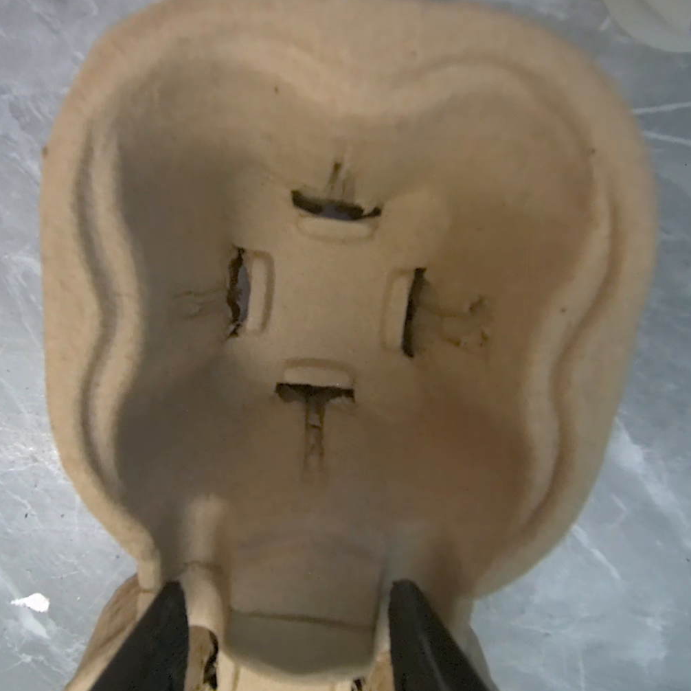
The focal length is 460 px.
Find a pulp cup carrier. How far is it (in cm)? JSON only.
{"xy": [330, 299], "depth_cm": 12.1}
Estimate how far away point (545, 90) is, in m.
0.073
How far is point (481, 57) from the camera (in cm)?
7.2
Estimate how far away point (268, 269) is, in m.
0.120
